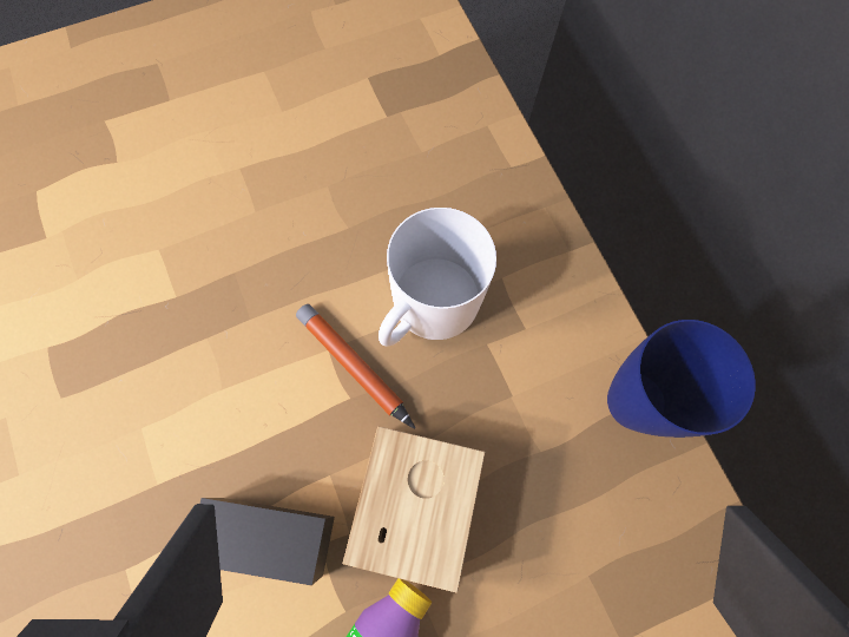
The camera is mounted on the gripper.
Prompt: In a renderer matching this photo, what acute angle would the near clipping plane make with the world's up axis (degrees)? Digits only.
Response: 73

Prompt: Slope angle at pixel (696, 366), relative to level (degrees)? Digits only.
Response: 82

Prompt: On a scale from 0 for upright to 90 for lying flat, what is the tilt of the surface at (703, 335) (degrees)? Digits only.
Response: 3

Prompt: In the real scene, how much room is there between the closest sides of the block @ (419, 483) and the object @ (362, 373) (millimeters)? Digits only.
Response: 9

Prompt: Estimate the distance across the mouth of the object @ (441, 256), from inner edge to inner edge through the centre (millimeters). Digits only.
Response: 80

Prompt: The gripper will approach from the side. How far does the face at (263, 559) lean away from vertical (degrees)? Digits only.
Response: 90

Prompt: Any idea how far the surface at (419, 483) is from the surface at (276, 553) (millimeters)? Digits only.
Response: 111

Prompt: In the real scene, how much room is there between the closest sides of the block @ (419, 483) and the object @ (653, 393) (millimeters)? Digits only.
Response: 109

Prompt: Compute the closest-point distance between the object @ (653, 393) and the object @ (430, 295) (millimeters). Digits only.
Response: 114

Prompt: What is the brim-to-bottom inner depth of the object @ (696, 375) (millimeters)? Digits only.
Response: 108

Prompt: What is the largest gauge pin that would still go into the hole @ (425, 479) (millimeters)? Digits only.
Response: 27

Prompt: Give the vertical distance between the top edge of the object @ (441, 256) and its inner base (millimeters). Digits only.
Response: 92

